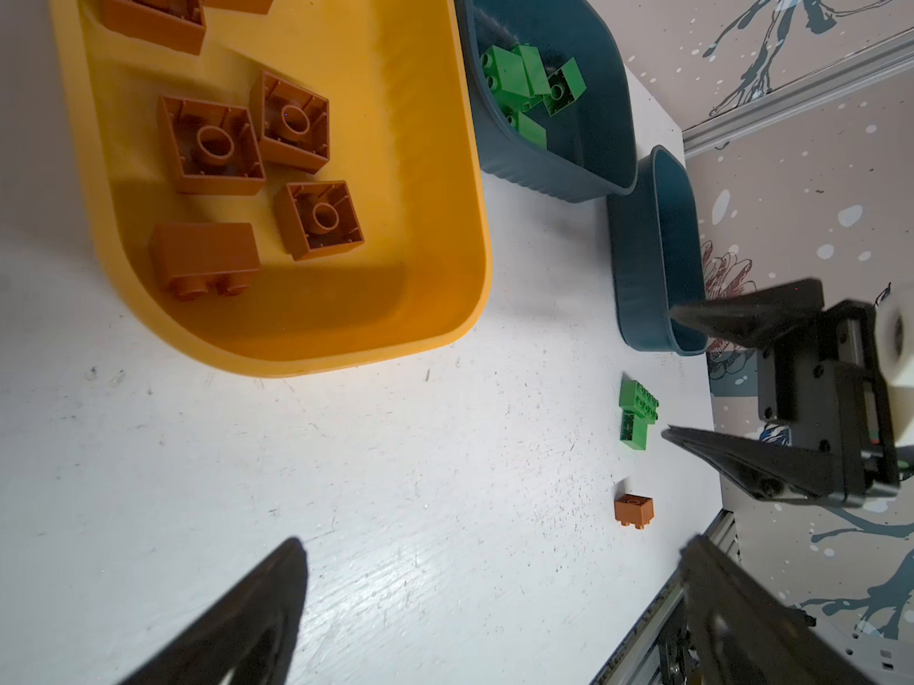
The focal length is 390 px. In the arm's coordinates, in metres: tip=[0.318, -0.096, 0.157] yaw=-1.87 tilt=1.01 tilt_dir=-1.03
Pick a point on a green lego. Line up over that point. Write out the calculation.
Green lego: pixel (566, 81)
Where the gripper would land: (277, 491)
Offset right in the image ≈ 0.209 m
Offset up in the image ≈ 0.339 m
Image right, in the arm's axes = (cos(yaw), sin(yaw)) = (cos(-1.87), sin(-1.87)) = (-0.295, -0.956)
Image up, in the arm's axes = (-sin(yaw), cos(yaw)) = (0.956, -0.295)
Move = offset right × image right + offset up × image up = 0.209 × (-0.295, -0.956) + 0.339 × (0.956, -0.295) = (0.262, -0.300) m
Goal = tip + move = (0.318, -0.096) + (0.262, -0.300) = (0.580, -0.396) m
Distance to move = √(0.262² + (-0.300)²) = 0.398 m
Lined up to begin with (within 0.02 m)? 0.398 ≥ 0.02, so no
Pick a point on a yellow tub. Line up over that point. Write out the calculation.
Yellow tub: pixel (387, 301)
Where the gripper would land: (277, 491)
Offset right in the image ≈ 0.050 m
Offset up in the image ≈ 0.101 m
Image right, in the arm's axes = (cos(yaw), sin(yaw)) = (cos(-1.87), sin(-1.87)) = (-0.295, -0.956)
Image up, in the arm's axes = (-sin(yaw), cos(yaw)) = (0.956, -0.295)
Move = offset right × image right + offset up × image up = 0.050 × (-0.295, -0.956) + 0.101 × (0.956, -0.295) = (0.082, -0.078) m
Goal = tip + move = (0.318, -0.096) + (0.082, -0.078) = (0.400, -0.174) m
Distance to move = √(0.082² + (-0.078)²) = 0.113 m
Lined up to begin with (within 0.02 m)? 0.113 ≥ 0.02, so no
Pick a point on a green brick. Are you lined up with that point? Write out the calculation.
Green brick: pixel (634, 426)
Where the gripper would land: (277, 491)
Offset right in the image ≈ 0.388 m
Offset up in the image ≈ 0.029 m
Image right, in the arm's axes = (cos(yaw), sin(yaw)) = (cos(-1.87), sin(-1.87)) = (-0.295, -0.956)
Image up, in the arm's axes = (-sin(yaw), cos(yaw)) = (0.956, -0.295)
Move = offset right × image right + offset up × image up = 0.388 × (-0.295, -0.956) + 0.029 × (0.956, -0.295) = (-0.087, -0.379) m
Goal = tip + move = (0.318, -0.096) + (-0.087, -0.379) = (0.231, -0.475) m
Distance to move = √((-0.087)² + (-0.379)²) = 0.389 m
Lined up (within 0.02 m)? 0.389 ≥ 0.02, so no
